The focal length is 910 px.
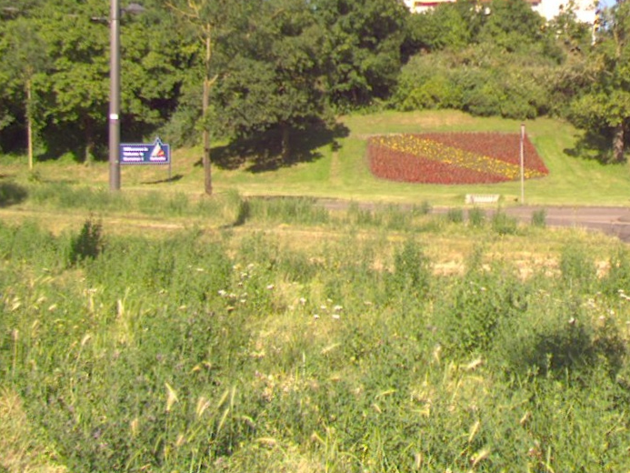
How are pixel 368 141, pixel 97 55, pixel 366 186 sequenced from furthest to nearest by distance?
pixel 97 55
pixel 368 141
pixel 366 186

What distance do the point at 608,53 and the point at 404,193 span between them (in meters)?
12.2

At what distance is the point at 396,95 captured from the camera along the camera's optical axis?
52971 millimetres

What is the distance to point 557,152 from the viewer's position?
47.6 m

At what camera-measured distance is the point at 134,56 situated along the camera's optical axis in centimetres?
5484

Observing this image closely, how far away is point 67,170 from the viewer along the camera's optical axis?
5965cm

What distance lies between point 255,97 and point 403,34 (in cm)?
1278

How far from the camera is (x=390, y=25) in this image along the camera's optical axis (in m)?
52.4

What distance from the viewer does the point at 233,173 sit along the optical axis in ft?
160

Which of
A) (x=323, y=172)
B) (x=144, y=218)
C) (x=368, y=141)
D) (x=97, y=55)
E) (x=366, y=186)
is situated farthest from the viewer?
(x=97, y=55)

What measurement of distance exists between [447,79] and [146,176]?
18286 millimetres

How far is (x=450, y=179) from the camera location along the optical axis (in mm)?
42894

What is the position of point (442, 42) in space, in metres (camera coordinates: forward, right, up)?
(57.08, 8.20, 12.10)

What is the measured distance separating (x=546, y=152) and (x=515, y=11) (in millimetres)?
16615

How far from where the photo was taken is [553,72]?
175ft

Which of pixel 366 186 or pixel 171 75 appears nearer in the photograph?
pixel 366 186

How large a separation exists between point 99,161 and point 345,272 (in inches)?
1981

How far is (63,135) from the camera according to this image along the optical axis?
67406mm

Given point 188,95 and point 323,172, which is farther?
point 188,95

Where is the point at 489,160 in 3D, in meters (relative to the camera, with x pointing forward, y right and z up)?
(45.84, 8.98, 3.78)

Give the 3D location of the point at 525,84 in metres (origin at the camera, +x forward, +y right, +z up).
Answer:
(52.84, 12.60, 8.82)

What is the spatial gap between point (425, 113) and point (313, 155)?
8.54m

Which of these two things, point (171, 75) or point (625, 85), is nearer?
point (625, 85)
